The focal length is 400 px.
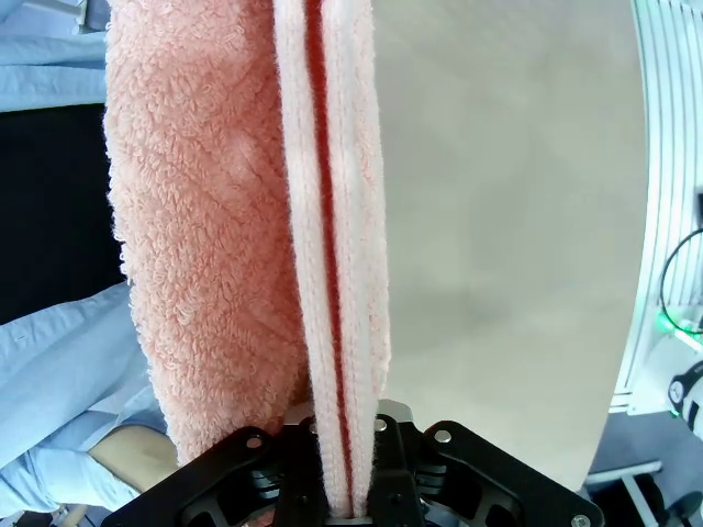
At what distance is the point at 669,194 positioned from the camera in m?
0.540

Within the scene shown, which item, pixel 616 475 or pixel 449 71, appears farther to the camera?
pixel 616 475

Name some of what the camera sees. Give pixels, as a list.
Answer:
- light blue sleeve [55, 373]

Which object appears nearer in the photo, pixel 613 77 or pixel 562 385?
pixel 613 77

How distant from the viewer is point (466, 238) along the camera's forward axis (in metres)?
0.478

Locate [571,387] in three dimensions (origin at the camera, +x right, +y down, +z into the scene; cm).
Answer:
(32.6, 17.4, 50.9)

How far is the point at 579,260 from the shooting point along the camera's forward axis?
0.461 meters

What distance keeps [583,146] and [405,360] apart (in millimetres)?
369

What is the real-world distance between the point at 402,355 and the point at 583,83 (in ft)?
1.420

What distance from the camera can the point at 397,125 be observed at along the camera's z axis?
0.455 metres

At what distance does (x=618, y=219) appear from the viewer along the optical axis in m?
0.437

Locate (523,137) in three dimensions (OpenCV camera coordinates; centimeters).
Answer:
(20.9, -15.9, 43.4)

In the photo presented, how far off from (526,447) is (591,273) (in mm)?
291

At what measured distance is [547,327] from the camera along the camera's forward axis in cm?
49.1

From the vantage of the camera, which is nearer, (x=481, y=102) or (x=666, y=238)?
(x=481, y=102)

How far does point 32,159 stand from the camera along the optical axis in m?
0.284

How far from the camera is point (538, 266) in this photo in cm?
47.2

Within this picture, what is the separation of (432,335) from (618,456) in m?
1.882
